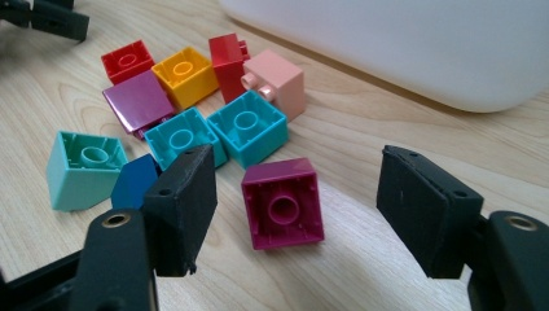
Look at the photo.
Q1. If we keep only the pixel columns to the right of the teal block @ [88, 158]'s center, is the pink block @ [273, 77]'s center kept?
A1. yes

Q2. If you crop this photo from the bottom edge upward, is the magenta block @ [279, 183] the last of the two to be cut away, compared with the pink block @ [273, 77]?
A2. no

